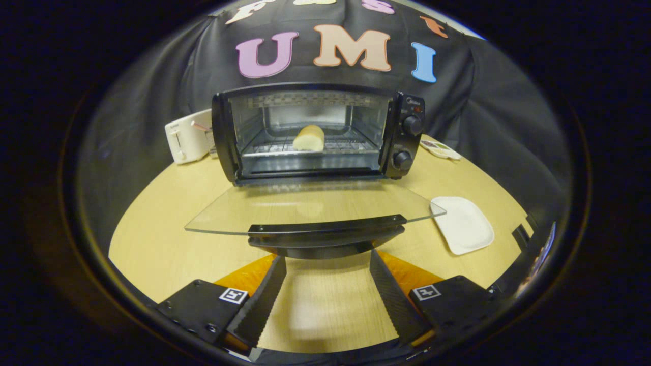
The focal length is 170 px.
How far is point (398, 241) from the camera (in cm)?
22.4
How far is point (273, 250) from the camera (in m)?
0.121
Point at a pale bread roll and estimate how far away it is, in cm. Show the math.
Location: (311, 139)
Opposite edges: (296, 137), (324, 138)
Span in pixels = sqrt((324 - 296)**2 + (138 - 137)**2) = 28 px
Real span ~ 4.3 cm
Depth = focal length * real span / span in pixels = 170 * 4.3 / 28 = 26.1 cm
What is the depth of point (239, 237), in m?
0.209
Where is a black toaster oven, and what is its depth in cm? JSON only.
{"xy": [385, 149], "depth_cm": 27.7}
